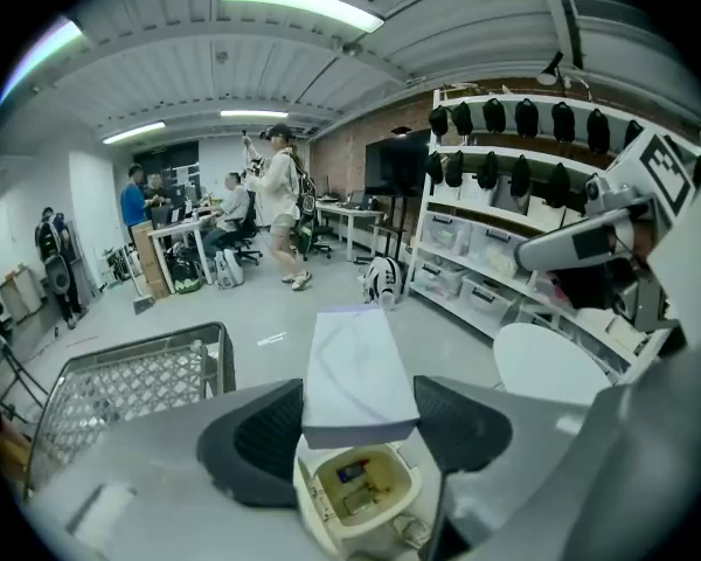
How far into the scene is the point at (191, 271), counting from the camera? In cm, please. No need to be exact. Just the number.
158

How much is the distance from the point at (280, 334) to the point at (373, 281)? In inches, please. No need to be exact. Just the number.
36

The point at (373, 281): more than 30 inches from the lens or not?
yes

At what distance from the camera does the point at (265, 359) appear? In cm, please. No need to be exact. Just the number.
102

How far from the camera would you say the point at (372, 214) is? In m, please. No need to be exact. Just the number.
2.49

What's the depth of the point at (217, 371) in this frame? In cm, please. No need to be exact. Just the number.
28

